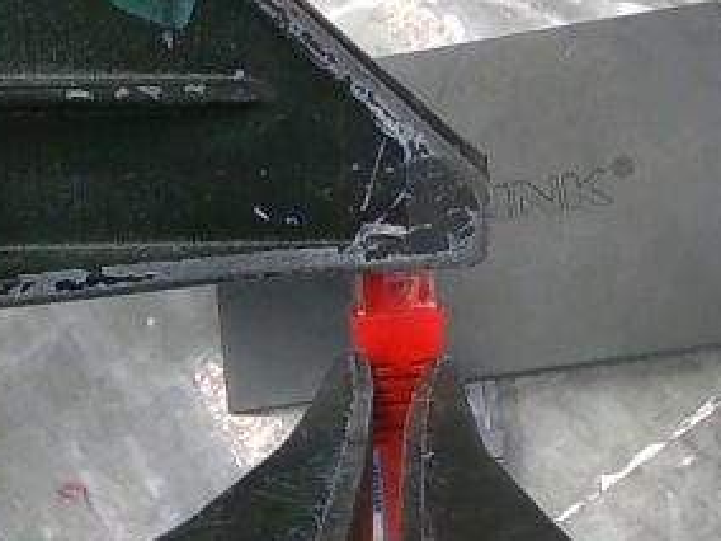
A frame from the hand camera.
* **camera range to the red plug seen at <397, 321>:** 14.6 centimetres.
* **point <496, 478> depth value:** 9.7 centimetres.
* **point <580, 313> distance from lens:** 27.7 centimetres.
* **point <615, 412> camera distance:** 29.6 centimetres.
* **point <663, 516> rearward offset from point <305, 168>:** 15.7 centimetres.
